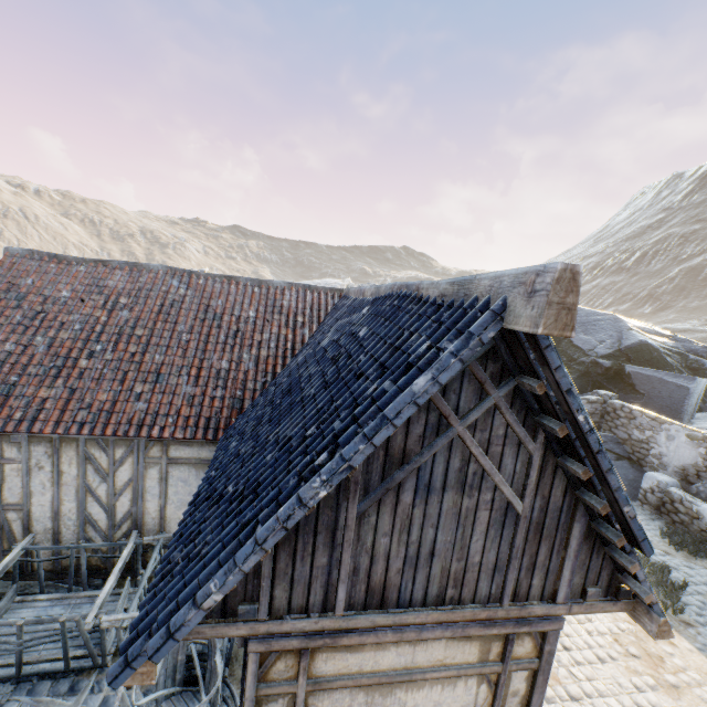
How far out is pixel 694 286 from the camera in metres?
64.0

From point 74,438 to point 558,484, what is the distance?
749 cm

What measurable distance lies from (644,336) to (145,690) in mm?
22483

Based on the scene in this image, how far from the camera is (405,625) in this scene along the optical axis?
10.4ft

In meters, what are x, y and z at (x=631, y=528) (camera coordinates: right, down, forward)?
(2.34, 1.47, 2.97)

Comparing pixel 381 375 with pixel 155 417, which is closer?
pixel 381 375

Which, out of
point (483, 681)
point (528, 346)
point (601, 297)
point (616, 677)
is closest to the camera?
point (528, 346)

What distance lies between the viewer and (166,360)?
724cm

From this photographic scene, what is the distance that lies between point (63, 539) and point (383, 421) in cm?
760

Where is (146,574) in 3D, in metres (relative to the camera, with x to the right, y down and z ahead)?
(-3.37, 3.60, 5.75)

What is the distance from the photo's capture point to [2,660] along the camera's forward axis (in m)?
5.05

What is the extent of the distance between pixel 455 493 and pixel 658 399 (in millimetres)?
16911

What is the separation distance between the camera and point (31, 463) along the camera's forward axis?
6.23m

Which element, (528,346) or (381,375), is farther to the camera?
(381,375)

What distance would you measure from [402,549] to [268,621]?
4.08ft

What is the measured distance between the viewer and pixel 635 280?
243ft

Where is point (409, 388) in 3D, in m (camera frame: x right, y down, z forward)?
(0.38, 0.23, 2.38)

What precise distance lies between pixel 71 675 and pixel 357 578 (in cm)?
535

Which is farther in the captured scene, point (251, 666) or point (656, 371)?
point (656, 371)

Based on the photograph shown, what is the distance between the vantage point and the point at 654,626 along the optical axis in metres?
3.43

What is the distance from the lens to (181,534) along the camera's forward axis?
12.4ft

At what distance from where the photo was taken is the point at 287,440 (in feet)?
11.9

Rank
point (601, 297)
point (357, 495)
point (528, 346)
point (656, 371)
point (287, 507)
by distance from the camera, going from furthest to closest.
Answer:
point (601, 297) → point (656, 371) → point (357, 495) → point (528, 346) → point (287, 507)
